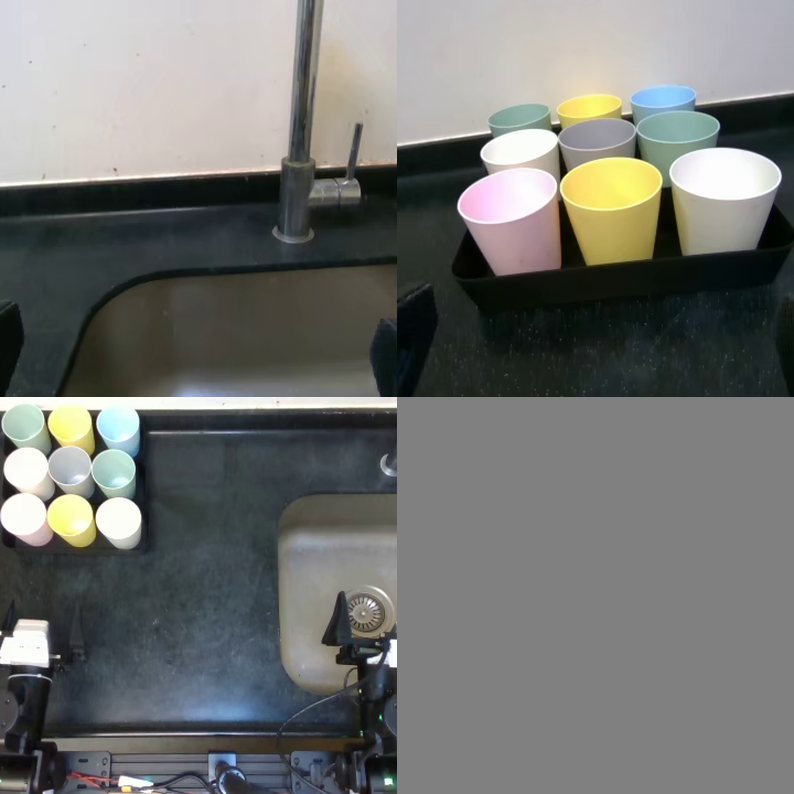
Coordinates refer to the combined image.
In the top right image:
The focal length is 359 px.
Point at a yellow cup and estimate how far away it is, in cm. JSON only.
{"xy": [611, 210], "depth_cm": 23.6}
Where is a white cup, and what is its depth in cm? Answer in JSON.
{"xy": [725, 201], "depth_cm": 23.3}
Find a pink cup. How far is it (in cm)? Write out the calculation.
Position in the image: (512, 221)
Endpoints: (467, 225), (558, 216)
Size in the image = sqrt((558 - 467)**2 + (225 - 216)**2) = 91 px
True size ~ 6.6 cm
Depth = focal length * true size / size in the image = 359 * 6.6 / 91 = 26.0 cm
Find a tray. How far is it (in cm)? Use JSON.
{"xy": [617, 280], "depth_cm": 26.8}
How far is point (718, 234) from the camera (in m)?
0.250
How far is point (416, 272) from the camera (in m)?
0.340
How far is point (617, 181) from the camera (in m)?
0.294
